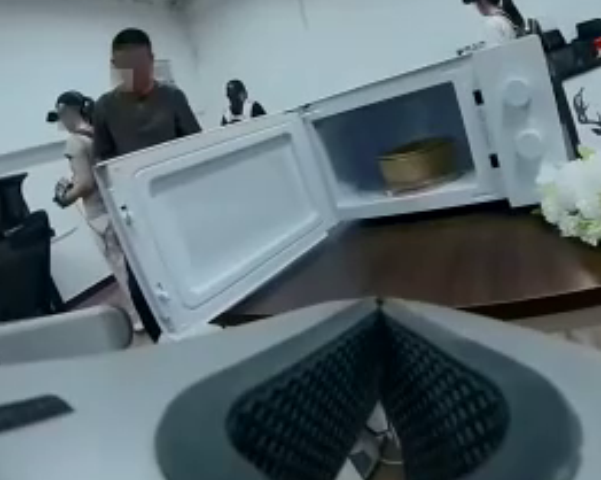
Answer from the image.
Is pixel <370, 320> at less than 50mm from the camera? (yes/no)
no

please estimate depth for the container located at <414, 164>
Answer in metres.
roughly 0.612m

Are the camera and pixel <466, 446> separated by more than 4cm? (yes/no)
yes

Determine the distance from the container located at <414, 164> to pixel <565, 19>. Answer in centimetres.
roughly 359.8cm

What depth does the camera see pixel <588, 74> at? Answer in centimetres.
roughly 40.2cm

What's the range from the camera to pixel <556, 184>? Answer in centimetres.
roughly 34.8cm

